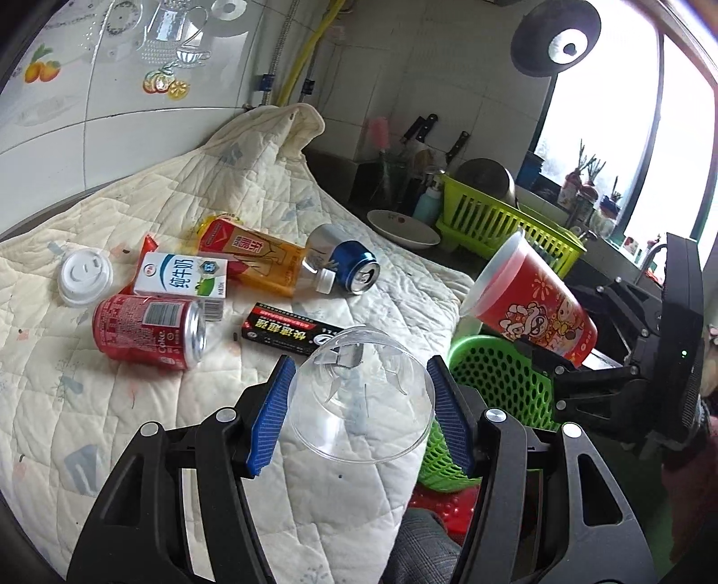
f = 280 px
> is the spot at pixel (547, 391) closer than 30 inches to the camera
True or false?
true
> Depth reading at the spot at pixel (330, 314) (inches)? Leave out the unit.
13.9
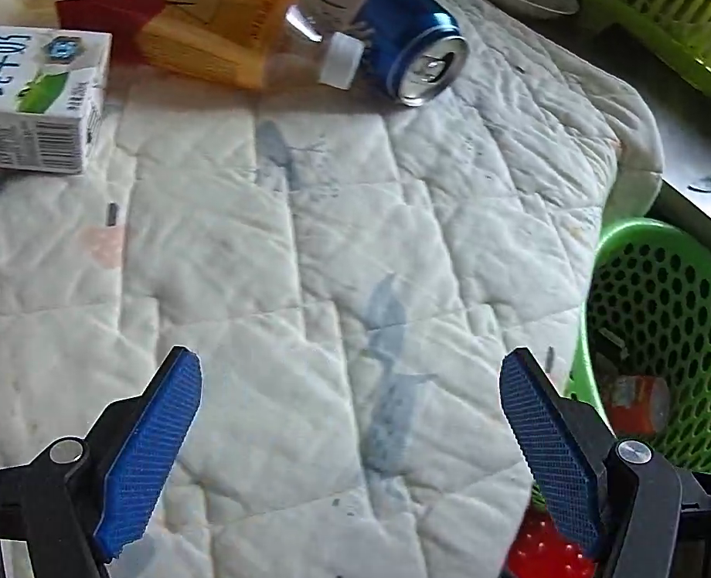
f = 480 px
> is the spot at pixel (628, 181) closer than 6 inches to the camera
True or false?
false
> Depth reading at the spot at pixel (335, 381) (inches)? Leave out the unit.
7.5
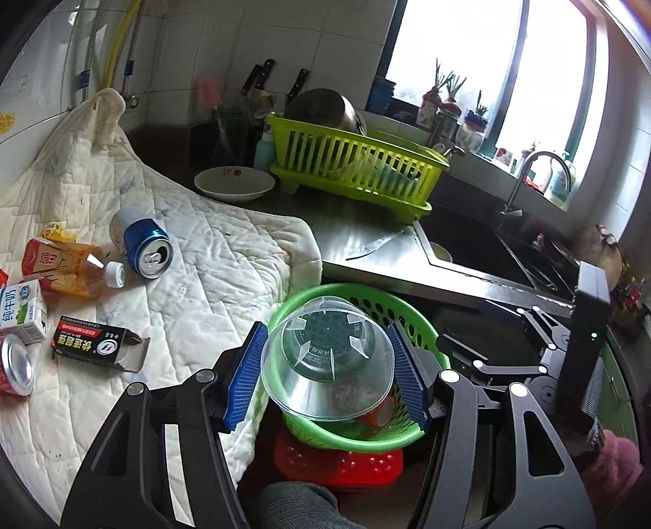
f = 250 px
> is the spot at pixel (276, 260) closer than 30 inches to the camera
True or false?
true
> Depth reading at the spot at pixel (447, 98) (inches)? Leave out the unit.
26.9
